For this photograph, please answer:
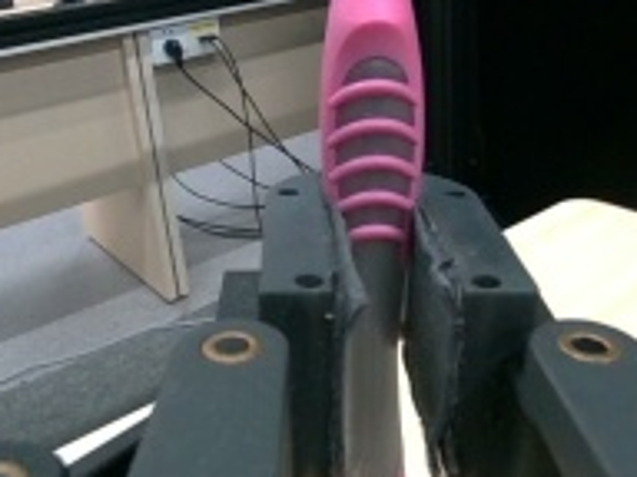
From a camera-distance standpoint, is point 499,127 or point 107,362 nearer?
point 499,127

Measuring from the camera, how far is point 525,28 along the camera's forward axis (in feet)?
4.115

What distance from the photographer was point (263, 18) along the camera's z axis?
159.5 centimetres

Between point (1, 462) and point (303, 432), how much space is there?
0.105 feet

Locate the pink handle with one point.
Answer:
(373, 163)

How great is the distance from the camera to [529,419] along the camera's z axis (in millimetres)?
74

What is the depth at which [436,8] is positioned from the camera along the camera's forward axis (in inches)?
52.28

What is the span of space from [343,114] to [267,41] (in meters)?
1.595

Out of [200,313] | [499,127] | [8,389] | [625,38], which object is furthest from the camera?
[200,313]

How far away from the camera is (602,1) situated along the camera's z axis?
1.125 metres

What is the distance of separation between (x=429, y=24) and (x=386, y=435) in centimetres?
135.6

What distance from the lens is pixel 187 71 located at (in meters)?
1.540

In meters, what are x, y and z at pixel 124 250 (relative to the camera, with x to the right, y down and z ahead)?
(-0.507, 0.028, 1.888)

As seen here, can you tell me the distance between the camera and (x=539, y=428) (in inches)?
2.82

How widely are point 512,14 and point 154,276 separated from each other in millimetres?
1043

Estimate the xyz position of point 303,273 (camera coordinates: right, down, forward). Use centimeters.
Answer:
(-0.2, 0.4, 8.0)

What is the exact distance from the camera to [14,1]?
1453mm

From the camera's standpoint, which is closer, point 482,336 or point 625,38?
point 482,336
